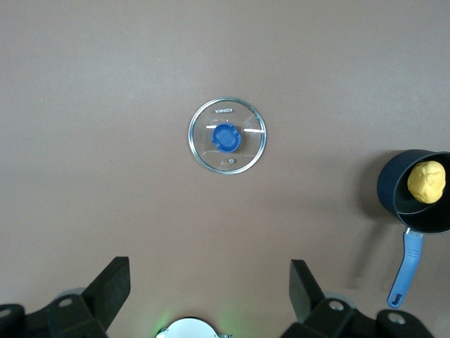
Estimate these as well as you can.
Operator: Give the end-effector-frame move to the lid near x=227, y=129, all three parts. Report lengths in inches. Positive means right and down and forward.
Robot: (+0.4, -4.5, +16.1)
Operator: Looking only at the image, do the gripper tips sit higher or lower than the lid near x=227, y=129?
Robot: lower
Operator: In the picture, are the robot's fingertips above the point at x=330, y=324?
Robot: yes
